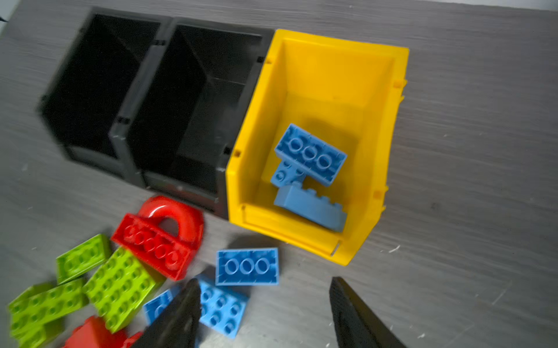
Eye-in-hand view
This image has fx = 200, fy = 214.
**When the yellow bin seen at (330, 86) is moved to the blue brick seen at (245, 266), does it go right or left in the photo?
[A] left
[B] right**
[A]

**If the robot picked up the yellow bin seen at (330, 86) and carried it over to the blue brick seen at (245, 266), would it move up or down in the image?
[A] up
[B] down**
[B]

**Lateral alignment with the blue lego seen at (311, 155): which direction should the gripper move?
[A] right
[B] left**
[A]

